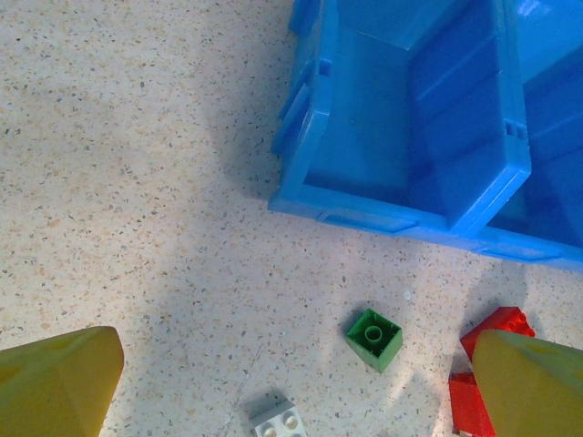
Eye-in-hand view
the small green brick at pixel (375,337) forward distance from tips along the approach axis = 0.14 metres
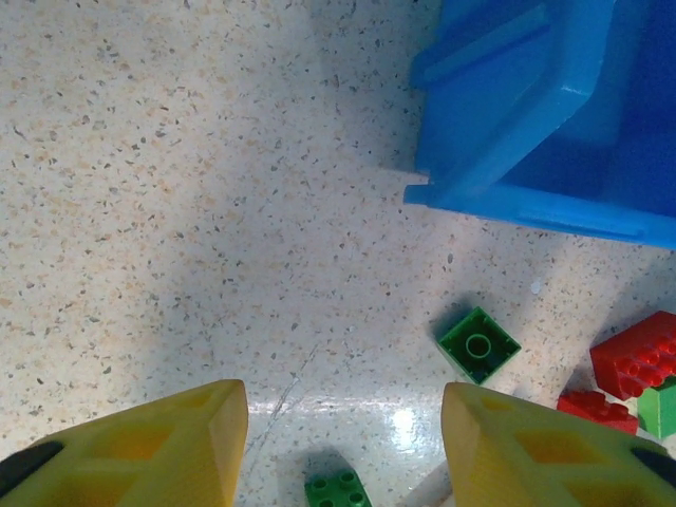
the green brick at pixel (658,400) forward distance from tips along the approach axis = 0.14 metres
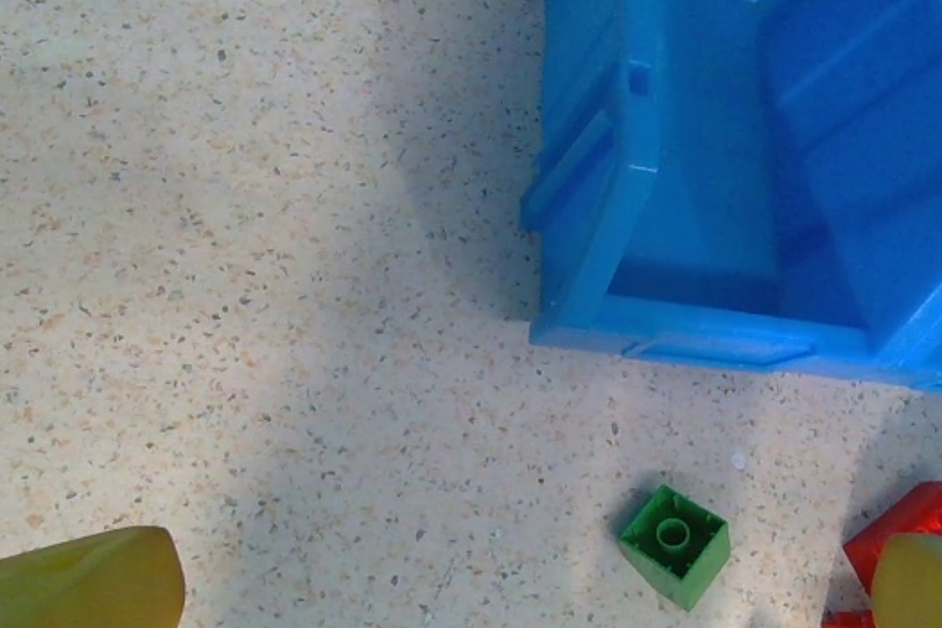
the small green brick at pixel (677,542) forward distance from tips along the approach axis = 0.15 metres
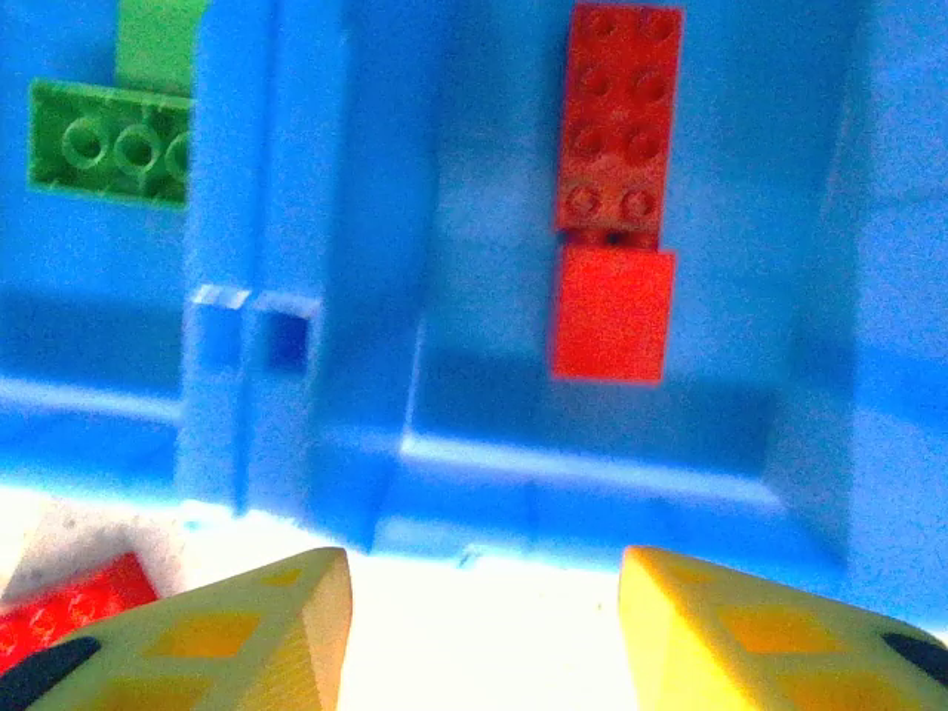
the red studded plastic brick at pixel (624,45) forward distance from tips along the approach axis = 0.12 metres
